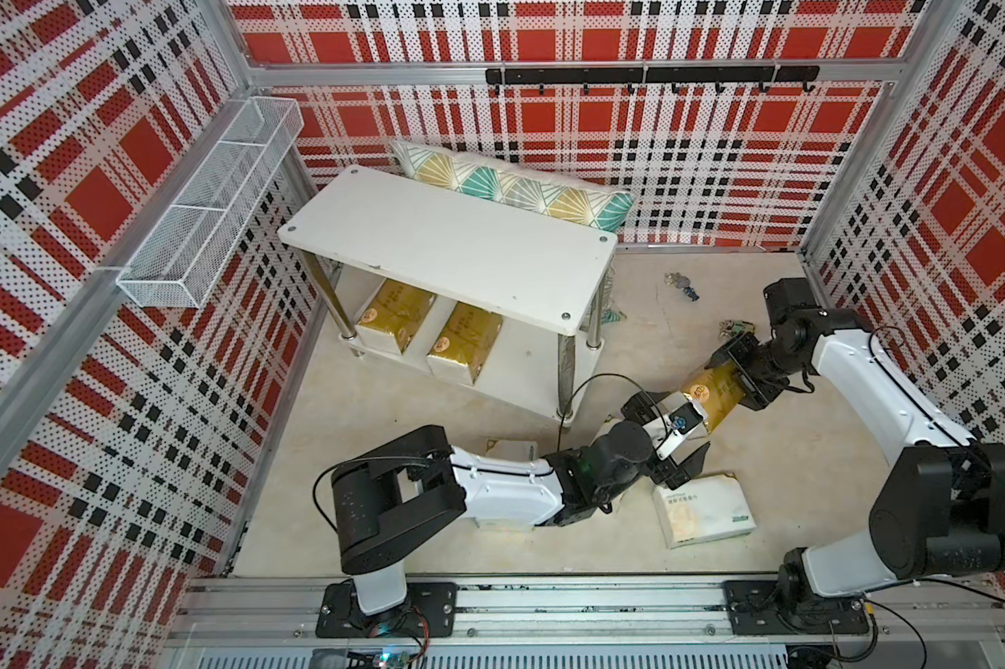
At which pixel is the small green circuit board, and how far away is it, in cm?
(358, 661), 73.3 cm
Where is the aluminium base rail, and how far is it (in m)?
(346, 637), 0.727 m
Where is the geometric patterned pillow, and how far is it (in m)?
(596, 207), 0.783 m
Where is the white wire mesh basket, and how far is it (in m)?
(179, 260), 0.702 m
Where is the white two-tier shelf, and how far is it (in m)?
(506, 301), 0.694 m
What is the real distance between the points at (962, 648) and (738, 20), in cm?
105.0
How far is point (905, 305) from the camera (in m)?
0.951
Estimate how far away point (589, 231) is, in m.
0.781
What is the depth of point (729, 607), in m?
0.748
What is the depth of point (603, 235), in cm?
77.3
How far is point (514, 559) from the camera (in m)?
0.799
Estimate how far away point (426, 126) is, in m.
1.026
